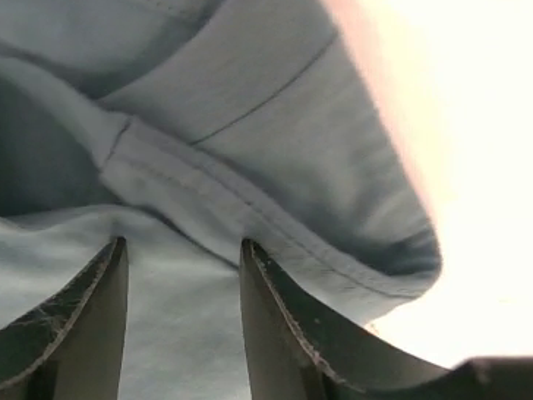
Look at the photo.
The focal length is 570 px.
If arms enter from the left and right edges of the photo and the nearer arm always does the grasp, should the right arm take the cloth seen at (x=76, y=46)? No
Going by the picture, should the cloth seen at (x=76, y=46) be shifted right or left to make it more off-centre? Left
